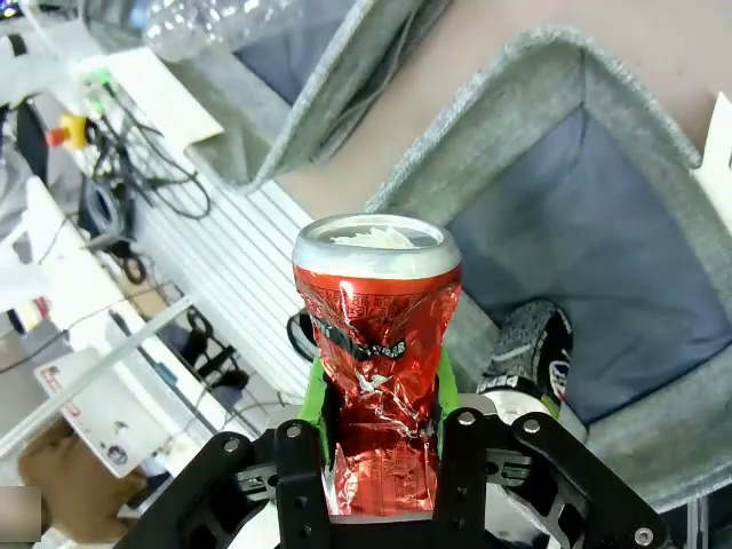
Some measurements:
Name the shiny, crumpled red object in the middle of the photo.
It is a crushed drink can.
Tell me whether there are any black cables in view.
Yes, there are black cables in the upper left.
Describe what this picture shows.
A black gripper with green pads holds a crushed red can above grey fabric bins with dark blue interiors, with cables and other clutter on the left.
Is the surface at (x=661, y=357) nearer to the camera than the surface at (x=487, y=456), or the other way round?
the surface at (x=487, y=456)
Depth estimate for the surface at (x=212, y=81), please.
around 321 mm
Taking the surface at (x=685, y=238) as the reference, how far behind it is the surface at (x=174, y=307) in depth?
around 554 mm
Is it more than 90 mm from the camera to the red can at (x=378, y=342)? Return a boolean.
true
